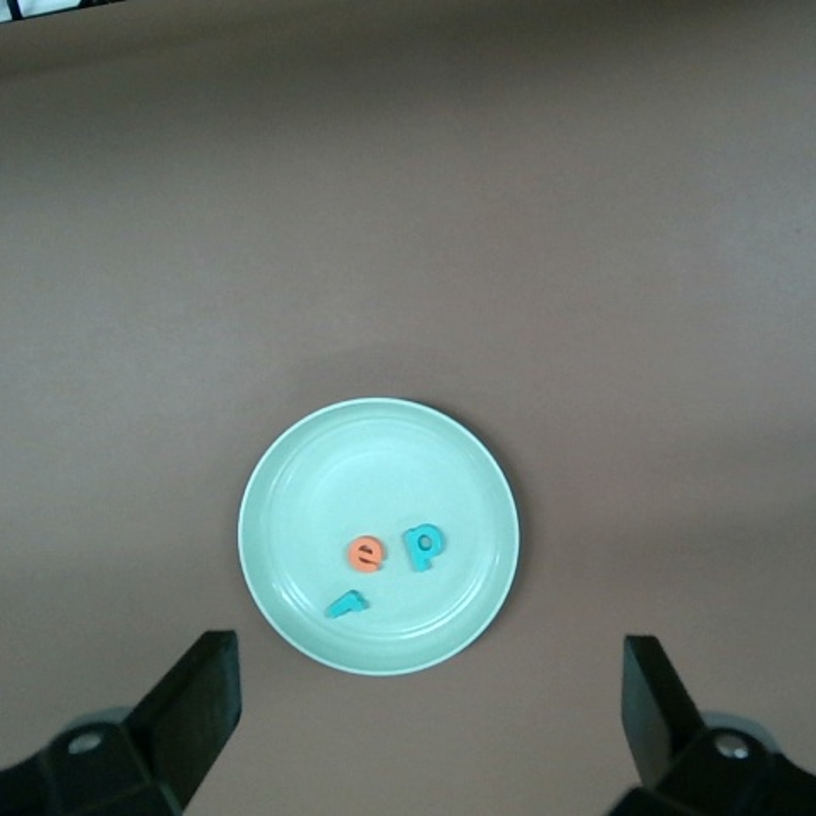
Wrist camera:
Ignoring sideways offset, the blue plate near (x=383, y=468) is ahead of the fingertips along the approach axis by 32 centimetres.
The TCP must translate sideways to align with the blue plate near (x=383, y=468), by 6 centimetres left.
